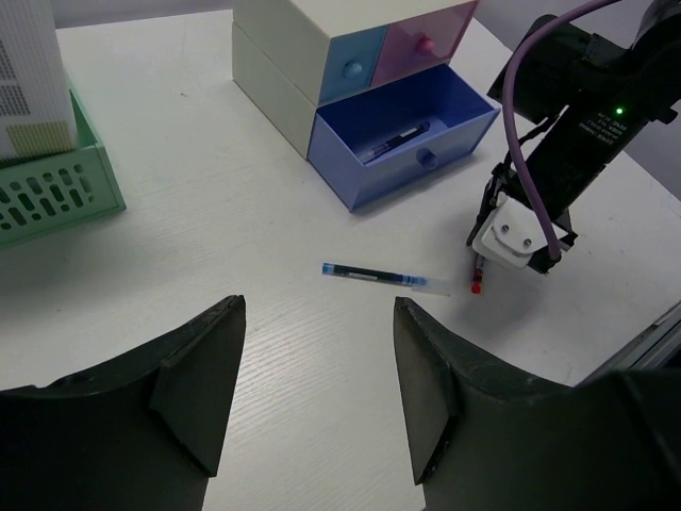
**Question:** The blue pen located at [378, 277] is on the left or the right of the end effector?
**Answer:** Right.

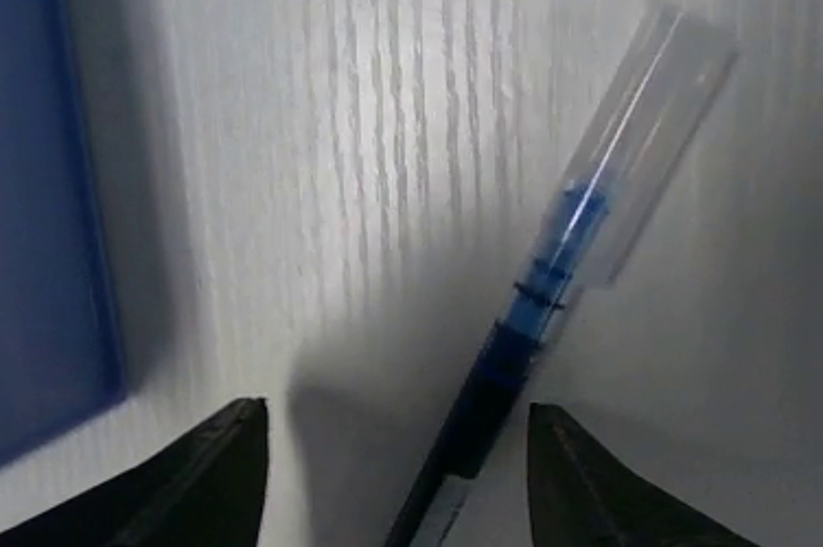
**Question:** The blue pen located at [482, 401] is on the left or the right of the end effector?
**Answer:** Right.

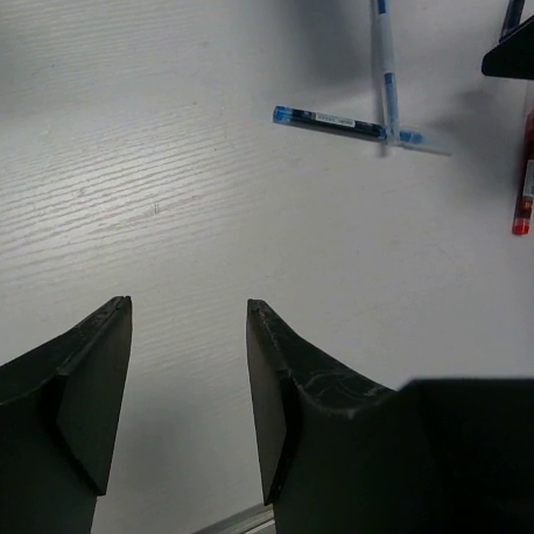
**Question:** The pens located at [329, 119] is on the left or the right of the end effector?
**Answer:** Right.

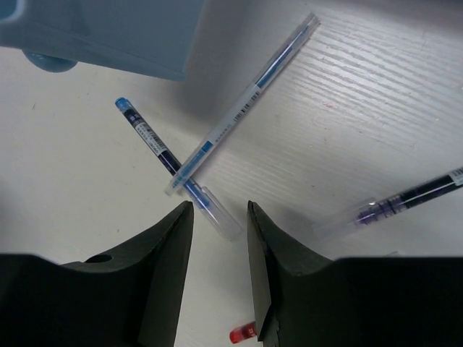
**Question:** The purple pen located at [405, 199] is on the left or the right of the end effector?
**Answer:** Right.

